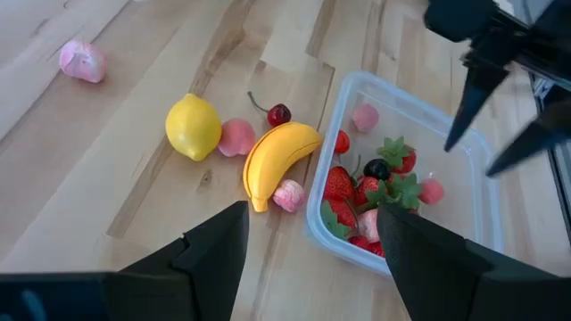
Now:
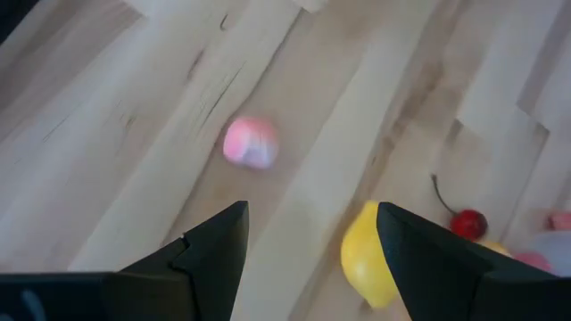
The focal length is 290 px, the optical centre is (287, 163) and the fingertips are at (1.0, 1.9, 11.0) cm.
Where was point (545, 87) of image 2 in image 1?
[324, 44]
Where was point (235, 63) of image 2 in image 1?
[75, 27]
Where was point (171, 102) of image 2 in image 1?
[17, 47]
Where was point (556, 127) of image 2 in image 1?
[338, 65]
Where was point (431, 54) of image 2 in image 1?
[233, 25]
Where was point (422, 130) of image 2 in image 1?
[234, 66]
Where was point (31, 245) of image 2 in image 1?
out of view
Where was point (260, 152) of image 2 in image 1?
[85, 58]
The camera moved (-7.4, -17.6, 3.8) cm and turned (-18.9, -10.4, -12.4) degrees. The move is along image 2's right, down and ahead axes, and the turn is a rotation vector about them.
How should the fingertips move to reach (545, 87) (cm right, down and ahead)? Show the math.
Match in image 1: (324, 44)
Lens distortion: small
Without the rotation = (324, 44) rotated by (18.9, 10.4, 12.4) degrees = (440, -80)
Shift in y = -80 - 87 = -167 px
Pixels from centre = -80 - 163 = -243 px
Depth = (focal length * move down - pixels from centre * move ahead) / shift = (290 * (-17.6) - (-243) * 3.8) / (-167) = (-5104 - (-923.4)) / (-167) = -4180.6 / (-167) = 25.0 cm
Right of the camera: about 22.5 cm
Down from the camera: about -6.6 cm
From the fingertips = (right, down, depth) - fingertips = (22.5, -6.6, 25.0) - (1.0, 1.9, 11.0) = (21.5, -8.5, 14.0) cm
Between the fingers? no
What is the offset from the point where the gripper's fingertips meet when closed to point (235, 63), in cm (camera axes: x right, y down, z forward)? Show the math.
Match in image 1: (75, 27)
Lens distortion: small
Without the rotation = (75, 27) rotated by (18.9, 10.4, 12.4) degrees = (152, -138)
Shift in y = -138 - 63 = -201 px
Pixels from centre = -138 - 163 = -301 px
Depth = (focal length * move down - pixels from centre * move ahead) / shift = (290 * (-17.6) - (-301) * 3.8) / (-201) = (-5104 - (-1143.8)) / (-201) = -3960.2 / (-201) = 19.7 cm
Right of the camera = (x - centre x) * depth / focal length = (235 - 287) * 19.7 / 290 = -3.5 cm
Down from the camera = (y - centre y) * depth / focal length = (63 - 163) * 19.7 / 290 = -6.8 cm
From the fingertips = (right, down, depth) - fingertips = (-3.5, -6.8, 19.7) - (1.0, 1.9, 11.0) = (-4.5, -8.7, 8.7) cm
Between the fingers? no
